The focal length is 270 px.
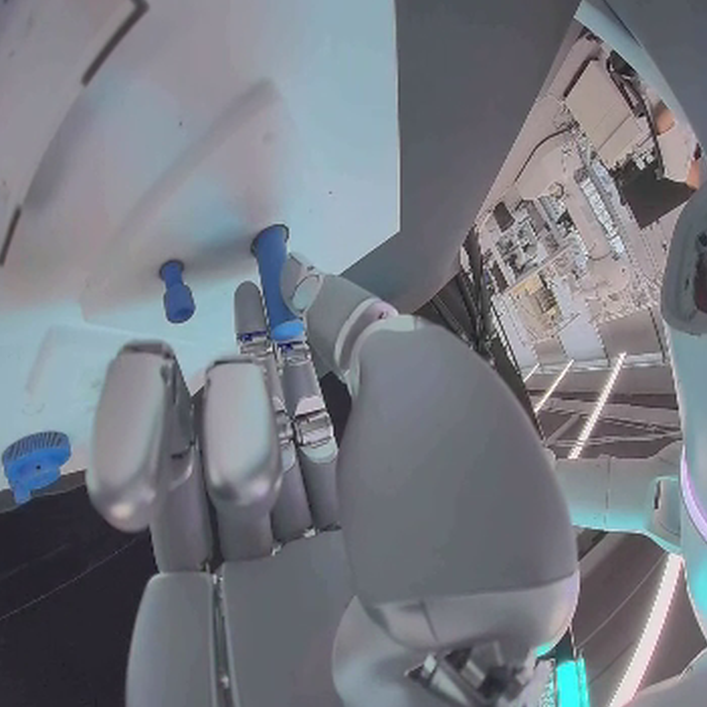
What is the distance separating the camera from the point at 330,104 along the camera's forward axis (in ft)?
0.30

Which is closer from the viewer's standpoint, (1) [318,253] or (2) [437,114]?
(2) [437,114]

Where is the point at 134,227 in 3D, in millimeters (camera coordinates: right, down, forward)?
(-81, -38, 78)

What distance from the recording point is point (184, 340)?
0.16 metres

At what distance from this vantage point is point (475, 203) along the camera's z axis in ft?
0.92

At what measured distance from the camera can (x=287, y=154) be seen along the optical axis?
10.2 centimetres

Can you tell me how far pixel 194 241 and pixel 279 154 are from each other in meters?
0.05

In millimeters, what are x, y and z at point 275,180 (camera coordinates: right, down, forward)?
(-35, -61, 109)

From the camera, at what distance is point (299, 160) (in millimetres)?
108

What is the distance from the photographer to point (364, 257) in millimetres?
236

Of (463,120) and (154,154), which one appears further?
(463,120)

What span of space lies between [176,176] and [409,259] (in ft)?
0.88

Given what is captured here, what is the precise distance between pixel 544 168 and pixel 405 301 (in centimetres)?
257.1

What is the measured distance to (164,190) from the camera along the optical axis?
3.02 inches

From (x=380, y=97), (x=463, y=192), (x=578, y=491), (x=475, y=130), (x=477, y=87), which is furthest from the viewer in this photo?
(x=578, y=491)

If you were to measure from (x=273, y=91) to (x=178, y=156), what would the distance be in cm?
3.6

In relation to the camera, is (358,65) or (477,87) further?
(477,87)

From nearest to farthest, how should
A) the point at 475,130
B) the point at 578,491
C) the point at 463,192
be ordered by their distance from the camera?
the point at 475,130, the point at 463,192, the point at 578,491

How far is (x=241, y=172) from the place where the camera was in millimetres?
94

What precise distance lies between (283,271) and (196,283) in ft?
0.16

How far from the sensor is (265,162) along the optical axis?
0.10 metres

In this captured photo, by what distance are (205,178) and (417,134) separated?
116 millimetres

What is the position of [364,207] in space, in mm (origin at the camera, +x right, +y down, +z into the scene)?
(7, -77, 169)
